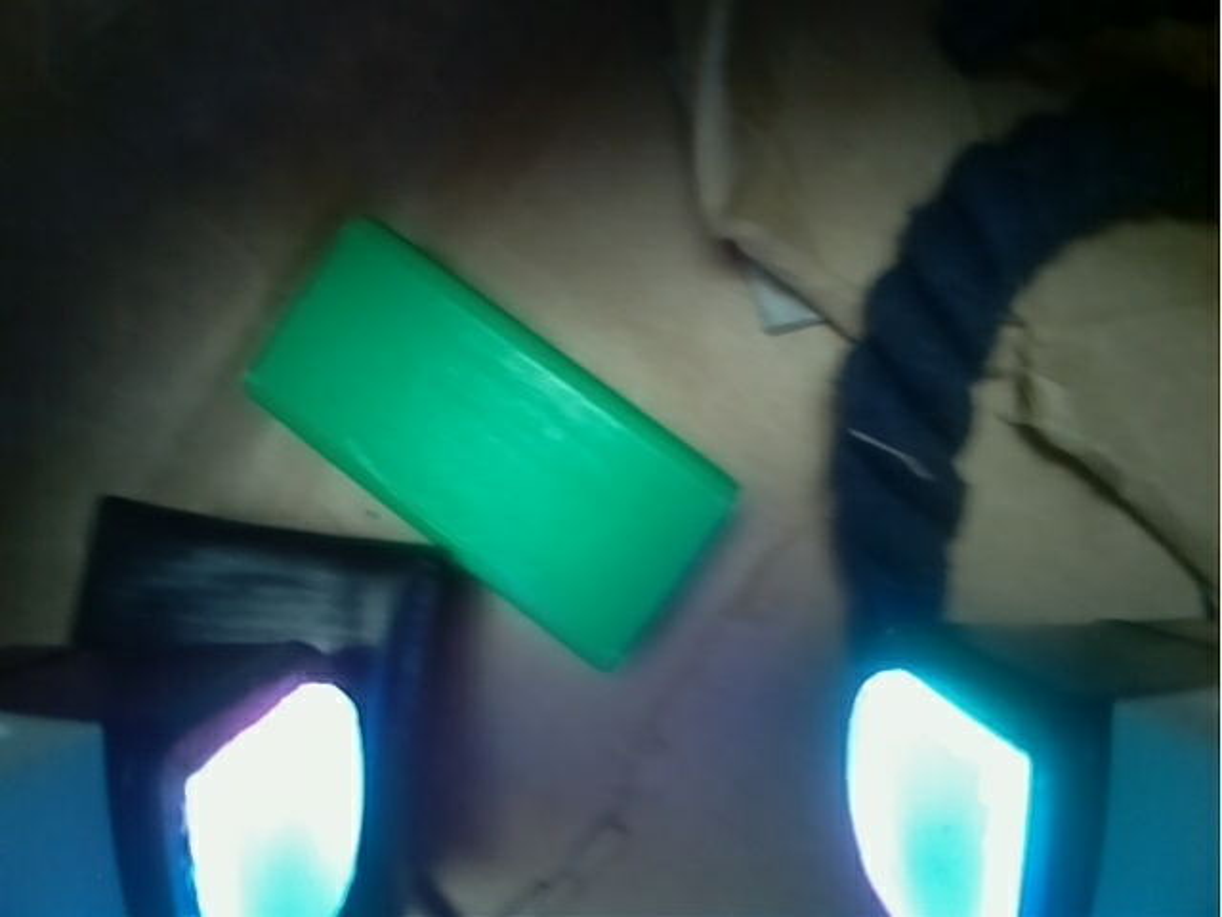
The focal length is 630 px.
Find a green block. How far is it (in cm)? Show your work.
Position in the image: (562, 495)
Opposite edges: (296, 301), (679, 583)
Apparent span = sqrt((679 - 296)^2 + (583 - 301)^2) = 476 px
Real span ≈ 6.2 cm
Depth = focal length * real span / apparent span = 630 * 6.2 / 476 = 8.2 cm
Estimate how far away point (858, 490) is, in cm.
7.8
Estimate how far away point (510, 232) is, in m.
0.094
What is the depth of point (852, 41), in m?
0.089
